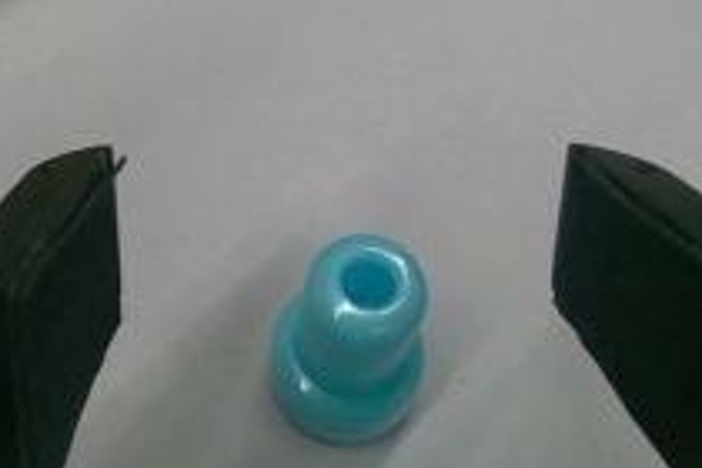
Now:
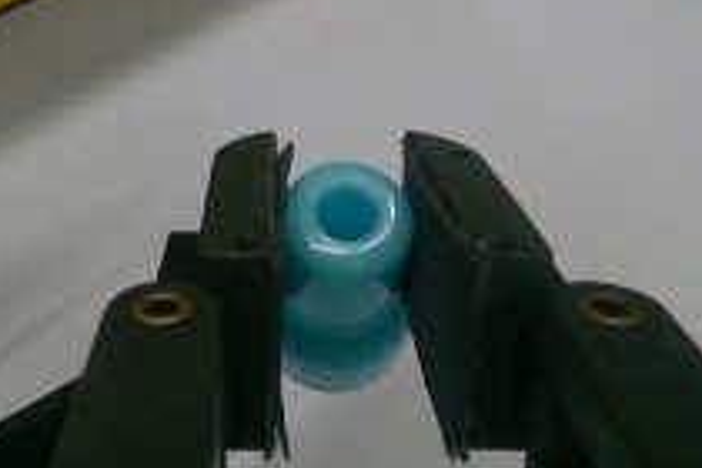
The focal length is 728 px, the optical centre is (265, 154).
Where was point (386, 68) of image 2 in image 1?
[267, 10]
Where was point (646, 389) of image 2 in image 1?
on the gripper
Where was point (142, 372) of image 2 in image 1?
on the gripper
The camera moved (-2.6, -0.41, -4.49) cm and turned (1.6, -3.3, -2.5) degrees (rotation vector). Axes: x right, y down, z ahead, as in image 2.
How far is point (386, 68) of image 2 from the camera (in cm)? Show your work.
Same point in image 1: (267, 10)
Lens distortion: small
Without the rotation = (267, 10) rotated by (-1.6, 3.3, 2.5) degrees = (315, 32)
Shift in x = 315 - 386 = -71 px
Pixels from centre = 315 - 265 = 50 px
Depth = (focal length × move right - pixels from centre × move ahead) / shift = (728 × (-2.6) - 50 × (-4.49)) / (-71) = (-1892.8 - (-224.5)) / (-71) = -1668.3 / (-71) = 23.5 cm
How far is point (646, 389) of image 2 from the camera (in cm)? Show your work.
Same point in image 1: it moves with the camera, so can't triangulate
Depth ≈ 6.0 cm
